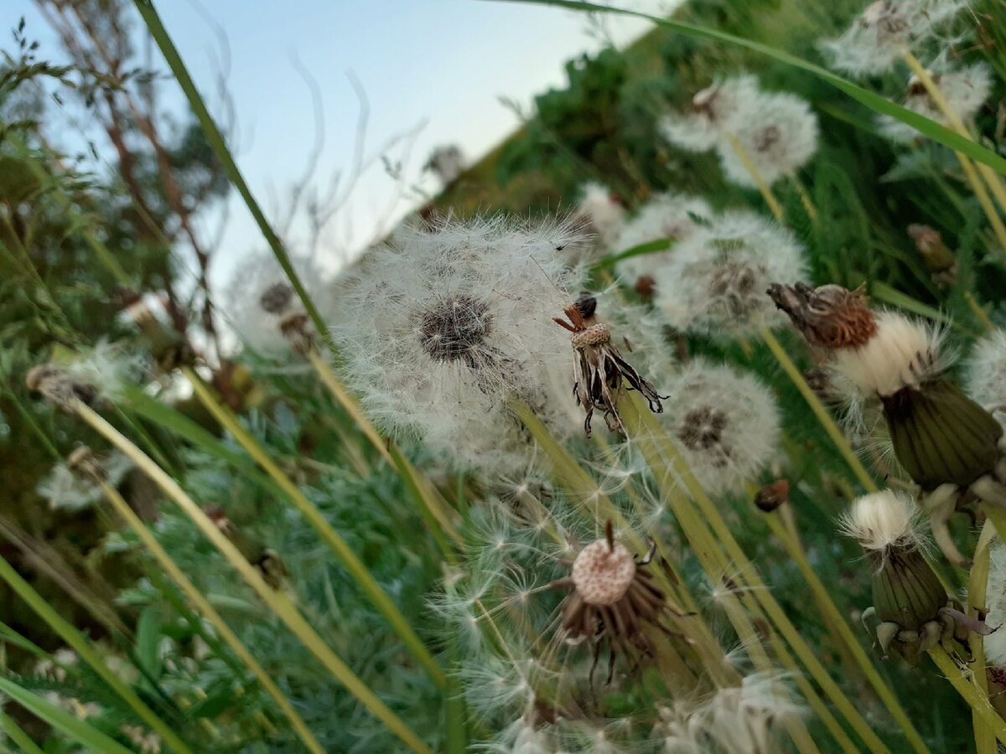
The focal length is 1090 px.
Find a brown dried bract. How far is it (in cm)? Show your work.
Position in the image: (602, 371)
Edge pixels: (567, 307), (624, 433)
Size in the image = sqrt((624 - 567)**2 + (433 - 307)**2) = 138 px
True size ~ 2.4 cm
Depth = focal length * true size / size in the image = 1090 * 2.4 / 138 = 19.0 cm
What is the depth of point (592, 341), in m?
0.184
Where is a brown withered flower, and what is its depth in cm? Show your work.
Position in the image: (613, 601)
Edge pixels: (607, 523), (610, 679)
Size in the image = sqrt((610 - 607)**2 + (679 - 523)**2) = 156 px
True size ~ 2.4 cm
Depth = focal length * true size / size in the image = 1090 * 2.4 / 156 = 16.8 cm
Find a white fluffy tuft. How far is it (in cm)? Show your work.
Position in the image: (728, 277)
Edge pixels: (664, 313), (795, 240)
Size in the image = sqrt((795 - 664)**2 + (313 - 240)**2) = 150 px
True size ~ 4.1 cm
Depth = focal length * true size / size in the image = 1090 * 4.1 / 150 = 29.8 cm
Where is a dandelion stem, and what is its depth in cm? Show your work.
Position in the image: (318, 527)
Edge pixels: (185, 367), (444, 684)
Size in the image = sqrt((444 - 185)**2 + (684 - 367)**2) = 409 px
True size ~ 9.2 cm
Depth = focal length * true size / size in the image = 1090 * 9.2 / 409 = 24.5 cm
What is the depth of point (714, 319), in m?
0.299
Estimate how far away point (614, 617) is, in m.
0.170
